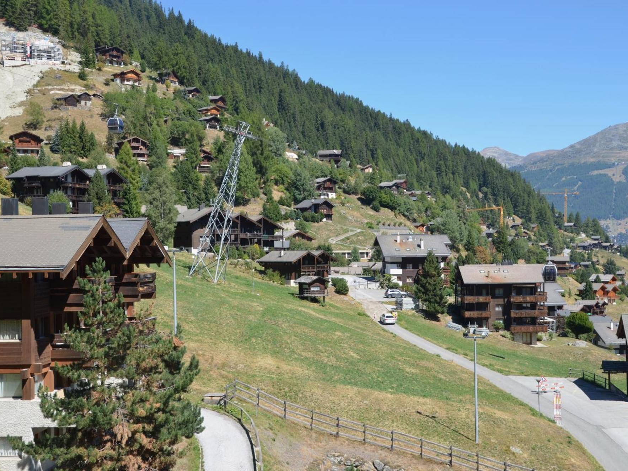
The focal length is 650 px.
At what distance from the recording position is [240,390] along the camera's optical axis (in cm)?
3559

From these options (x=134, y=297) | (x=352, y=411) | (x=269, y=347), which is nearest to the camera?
(x=134, y=297)

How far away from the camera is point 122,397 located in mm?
22237

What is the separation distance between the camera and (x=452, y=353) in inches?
2535

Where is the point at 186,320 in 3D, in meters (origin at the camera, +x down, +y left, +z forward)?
(6.25, 9.37, 47.61)

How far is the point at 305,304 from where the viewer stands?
7337 cm

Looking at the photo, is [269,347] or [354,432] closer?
[354,432]

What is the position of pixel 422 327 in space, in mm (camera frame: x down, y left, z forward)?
(11069, -12984, 78212)

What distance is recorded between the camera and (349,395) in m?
40.0

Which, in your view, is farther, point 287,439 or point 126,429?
point 287,439

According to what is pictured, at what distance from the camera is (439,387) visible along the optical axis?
47.1 m

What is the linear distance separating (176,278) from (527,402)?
33.9m

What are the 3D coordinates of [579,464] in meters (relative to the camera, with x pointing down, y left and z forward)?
(13.18, -15.31, 37.50)

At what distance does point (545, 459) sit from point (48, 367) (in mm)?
27578

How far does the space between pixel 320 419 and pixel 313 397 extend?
3355mm

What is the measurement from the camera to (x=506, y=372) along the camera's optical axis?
60315 mm

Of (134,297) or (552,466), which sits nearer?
(134,297)

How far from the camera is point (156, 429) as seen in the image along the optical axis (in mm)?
22473

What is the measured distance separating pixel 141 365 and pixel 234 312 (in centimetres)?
3115

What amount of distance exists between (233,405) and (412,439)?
33.0ft

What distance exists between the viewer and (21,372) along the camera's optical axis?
22.4 m

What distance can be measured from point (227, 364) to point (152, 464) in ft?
60.9

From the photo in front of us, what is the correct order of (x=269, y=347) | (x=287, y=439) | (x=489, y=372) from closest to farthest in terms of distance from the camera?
(x=287, y=439) < (x=269, y=347) < (x=489, y=372)
